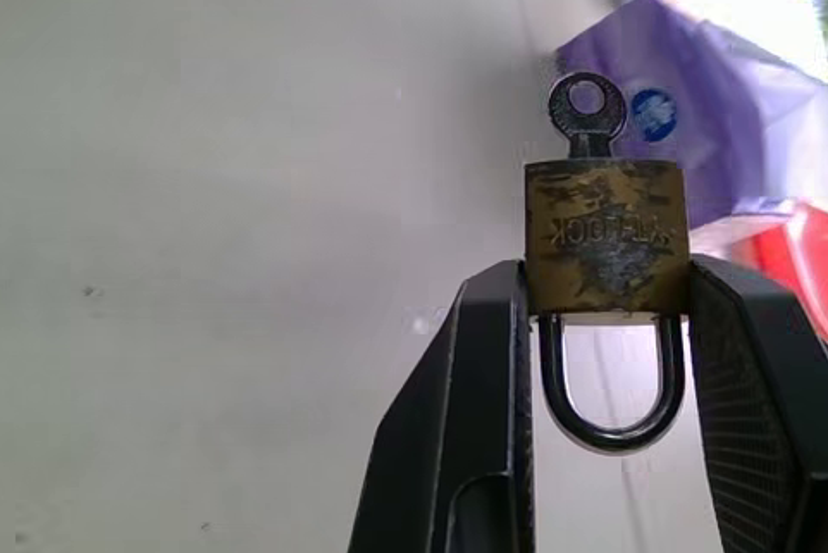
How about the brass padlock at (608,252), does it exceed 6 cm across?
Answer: no
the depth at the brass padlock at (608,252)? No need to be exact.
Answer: 10 cm
